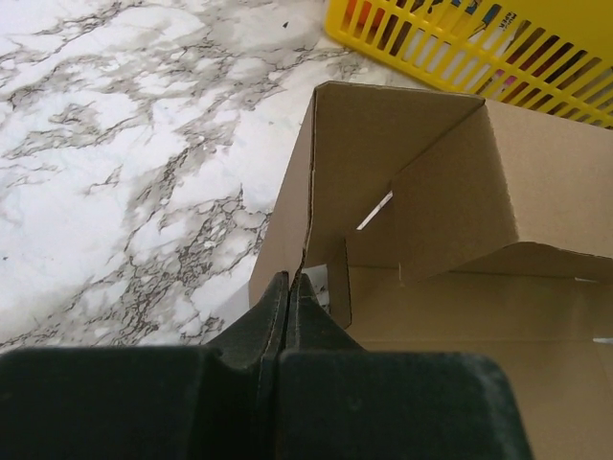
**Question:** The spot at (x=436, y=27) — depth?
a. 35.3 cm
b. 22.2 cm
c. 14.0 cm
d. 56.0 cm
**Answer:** a. 35.3 cm

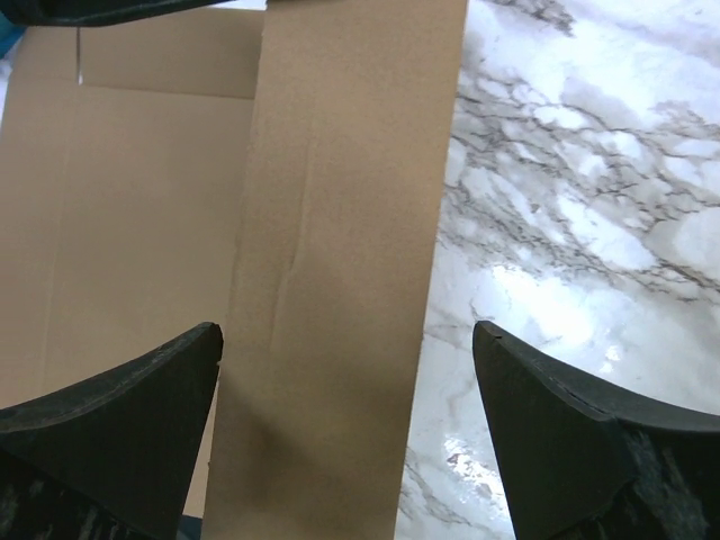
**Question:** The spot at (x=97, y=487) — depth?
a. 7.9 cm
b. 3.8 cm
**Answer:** a. 7.9 cm

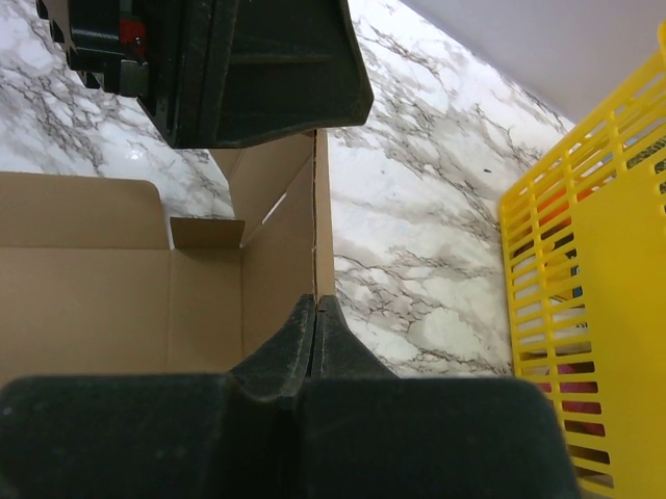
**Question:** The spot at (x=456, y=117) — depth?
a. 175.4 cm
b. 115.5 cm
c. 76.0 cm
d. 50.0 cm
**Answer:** d. 50.0 cm

